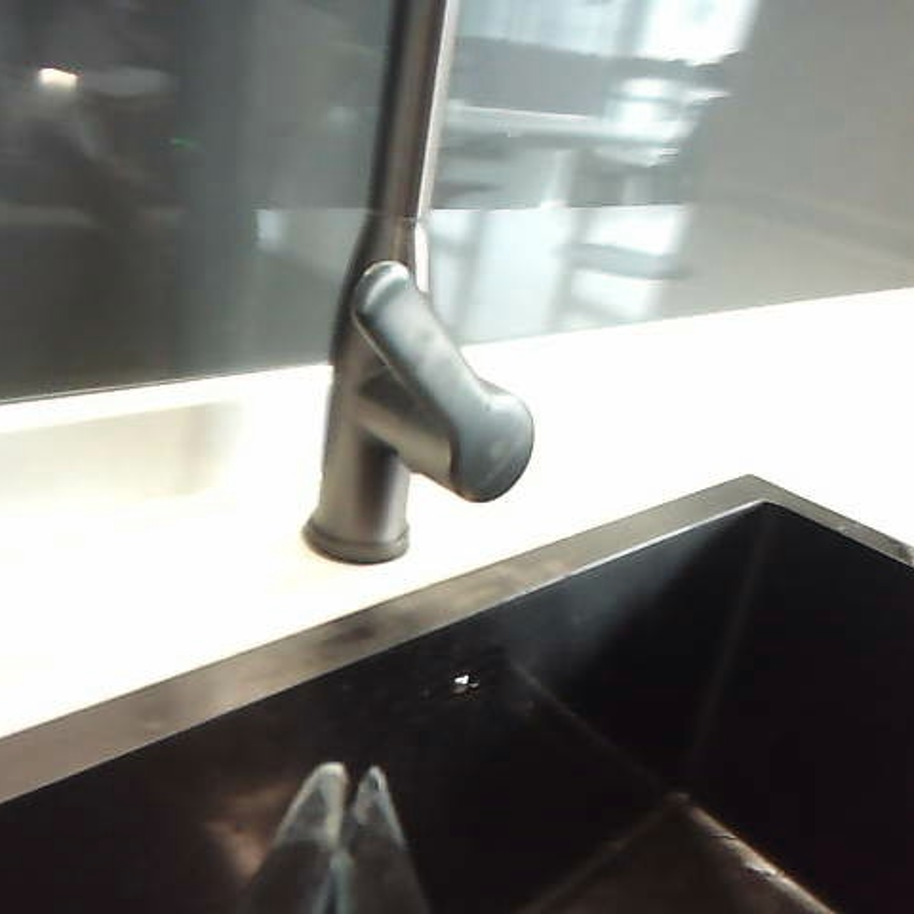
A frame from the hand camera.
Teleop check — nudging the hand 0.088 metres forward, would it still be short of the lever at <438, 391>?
Yes
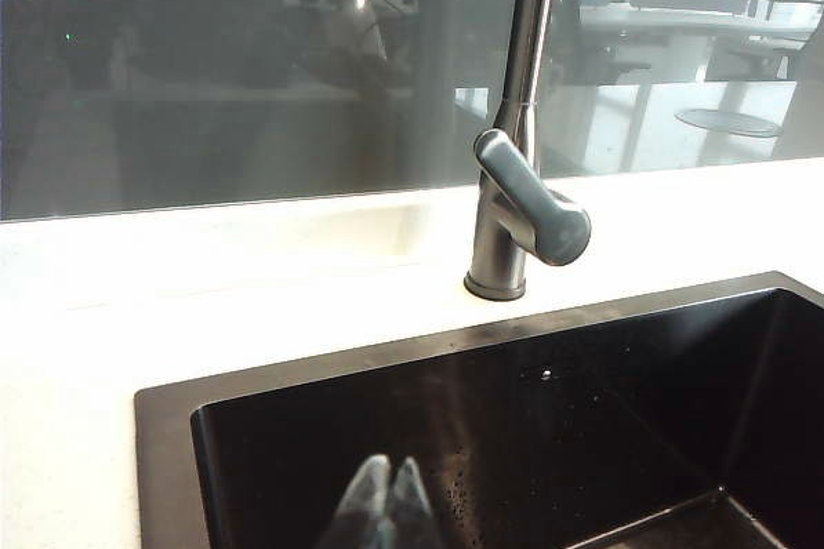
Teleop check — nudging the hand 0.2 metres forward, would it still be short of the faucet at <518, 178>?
Yes
